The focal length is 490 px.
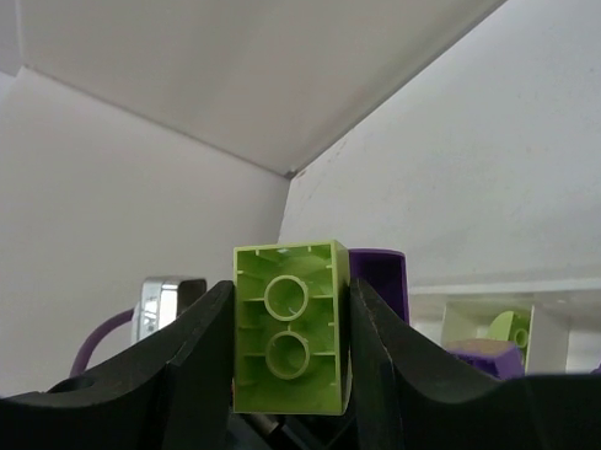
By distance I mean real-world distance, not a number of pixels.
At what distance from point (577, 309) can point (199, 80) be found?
0.69m

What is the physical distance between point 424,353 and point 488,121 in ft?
1.49

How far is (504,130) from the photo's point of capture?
46.2 centimetres

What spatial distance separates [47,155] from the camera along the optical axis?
871mm

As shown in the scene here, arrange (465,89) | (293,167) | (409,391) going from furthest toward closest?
(293,167)
(465,89)
(409,391)

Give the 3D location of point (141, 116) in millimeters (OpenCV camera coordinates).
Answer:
(-311, -214, 958)

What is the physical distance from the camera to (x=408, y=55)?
670 millimetres

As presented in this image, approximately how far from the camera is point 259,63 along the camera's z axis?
748 millimetres

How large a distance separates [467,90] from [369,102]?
24.2cm

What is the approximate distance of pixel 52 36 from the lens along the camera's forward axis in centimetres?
78.5

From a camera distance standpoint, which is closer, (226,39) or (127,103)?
(226,39)

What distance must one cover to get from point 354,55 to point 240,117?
279mm

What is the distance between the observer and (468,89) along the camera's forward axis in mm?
540

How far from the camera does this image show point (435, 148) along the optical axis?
1.840ft

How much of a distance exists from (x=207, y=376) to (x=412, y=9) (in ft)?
2.00

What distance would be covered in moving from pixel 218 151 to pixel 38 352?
0.50 metres

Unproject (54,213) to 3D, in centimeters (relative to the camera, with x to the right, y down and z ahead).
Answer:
(-43.0, -2.1, 85.3)

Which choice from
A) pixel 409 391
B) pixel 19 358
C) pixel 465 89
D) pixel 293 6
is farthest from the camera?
pixel 19 358

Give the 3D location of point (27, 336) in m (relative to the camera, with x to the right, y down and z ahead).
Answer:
(-0.441, 0.180, 0.786)

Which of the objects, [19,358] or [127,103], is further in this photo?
[127,103]

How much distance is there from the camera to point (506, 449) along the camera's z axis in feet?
0.12

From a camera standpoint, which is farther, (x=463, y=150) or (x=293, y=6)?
(x=293, y=6)

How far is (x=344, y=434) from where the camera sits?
25.5cm
